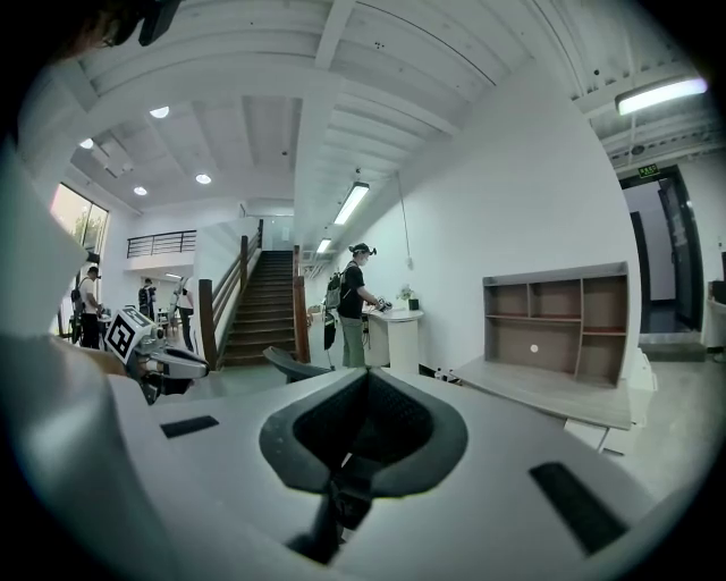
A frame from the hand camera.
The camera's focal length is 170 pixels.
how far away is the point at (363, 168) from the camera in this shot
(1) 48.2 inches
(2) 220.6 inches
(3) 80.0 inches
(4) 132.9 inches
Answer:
3
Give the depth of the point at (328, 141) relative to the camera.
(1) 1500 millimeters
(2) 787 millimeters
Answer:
1
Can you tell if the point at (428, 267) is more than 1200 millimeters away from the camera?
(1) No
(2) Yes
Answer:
2
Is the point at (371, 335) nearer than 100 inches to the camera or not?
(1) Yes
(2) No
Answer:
1
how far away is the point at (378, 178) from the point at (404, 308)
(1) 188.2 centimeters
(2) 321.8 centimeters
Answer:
1
